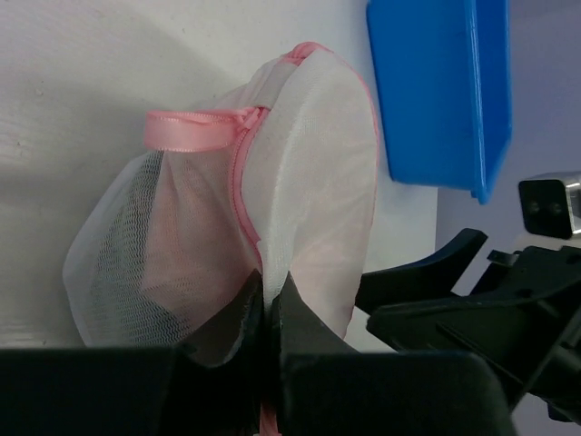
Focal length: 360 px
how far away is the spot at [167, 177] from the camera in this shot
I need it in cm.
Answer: approximately 13.8 centimetres
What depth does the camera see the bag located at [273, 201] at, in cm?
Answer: approximately 11.5 centimetres
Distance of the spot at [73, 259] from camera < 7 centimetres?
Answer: no
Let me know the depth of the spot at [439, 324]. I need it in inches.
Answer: approximately 7.0 inches
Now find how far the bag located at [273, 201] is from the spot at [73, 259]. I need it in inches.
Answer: approximately 4.4 inches
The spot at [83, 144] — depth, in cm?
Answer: approximately 17.6 centimetres
